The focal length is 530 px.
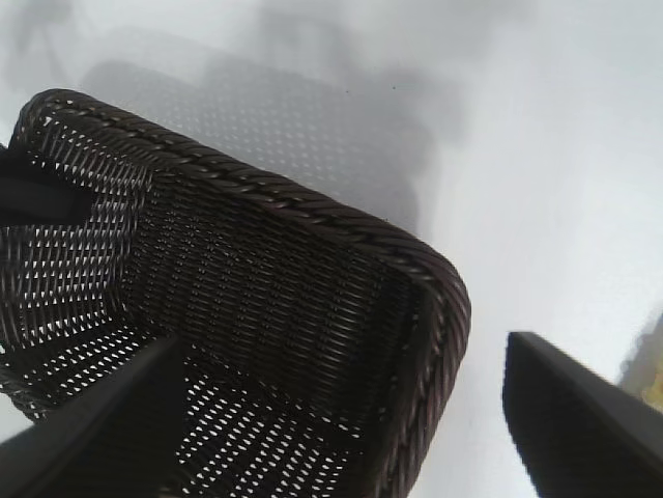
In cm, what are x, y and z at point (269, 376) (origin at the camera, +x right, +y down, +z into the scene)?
(-4.3, 9.1, 35.0)

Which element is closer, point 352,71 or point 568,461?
point 568,461

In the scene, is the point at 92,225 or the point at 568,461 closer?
the point at 568,461

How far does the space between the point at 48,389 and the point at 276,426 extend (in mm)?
138

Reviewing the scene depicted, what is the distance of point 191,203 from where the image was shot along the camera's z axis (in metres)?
0.369

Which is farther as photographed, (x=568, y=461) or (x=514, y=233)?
(x=514, y=233)

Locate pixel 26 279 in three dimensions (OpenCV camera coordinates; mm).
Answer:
(-194, 27, 338)

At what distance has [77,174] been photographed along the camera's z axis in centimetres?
34.0

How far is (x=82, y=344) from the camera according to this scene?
0.354 metres

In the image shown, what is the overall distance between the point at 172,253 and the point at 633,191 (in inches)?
11.44

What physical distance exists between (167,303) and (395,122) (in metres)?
0.199

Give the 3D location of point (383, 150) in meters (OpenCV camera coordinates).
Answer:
(0.031, -0.054, 0.332)

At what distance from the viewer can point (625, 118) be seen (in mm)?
295

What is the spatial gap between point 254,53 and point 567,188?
0.216 metres

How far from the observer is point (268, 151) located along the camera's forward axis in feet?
1.160

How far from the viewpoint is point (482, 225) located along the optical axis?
1.030 ft

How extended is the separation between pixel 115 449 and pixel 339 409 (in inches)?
10.27

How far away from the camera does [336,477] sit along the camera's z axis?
0.320 meters

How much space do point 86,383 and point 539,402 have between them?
0.998 ft

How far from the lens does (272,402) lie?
347 mm

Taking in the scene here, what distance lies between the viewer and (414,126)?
1.072 feet
